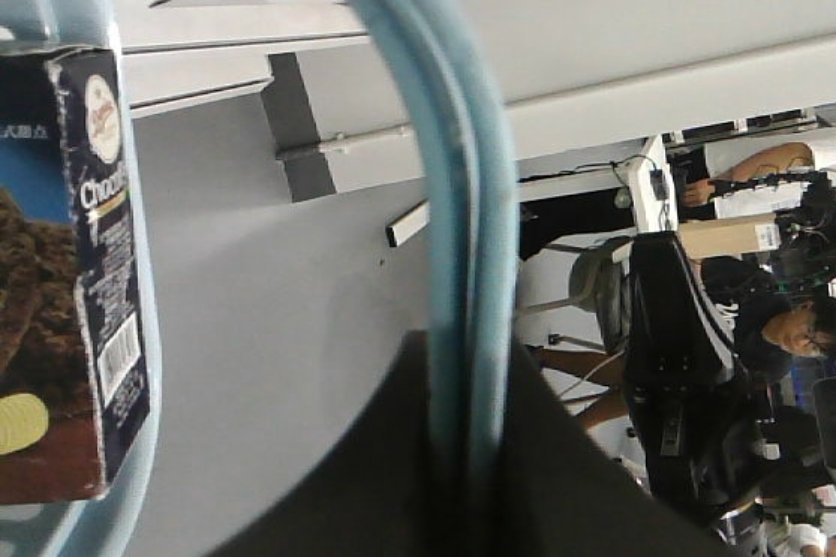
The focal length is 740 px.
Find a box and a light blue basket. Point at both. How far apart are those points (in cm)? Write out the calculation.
Box: at (75, 391), depth ≈ 21.6 cm
Light blue basket: at (71, 544), depth ≈ 22.6 cm
Difference across the image ≈ 5.0 cm
Depth difference = 22.6 - 21.6 = 1.0 cm
Distance = √(difference across the image² + depth difference²) = √(5.0² + 1.0²) = 5.1 cm
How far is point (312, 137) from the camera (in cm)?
162.2
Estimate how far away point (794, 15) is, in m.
1.246
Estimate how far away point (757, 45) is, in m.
1.279
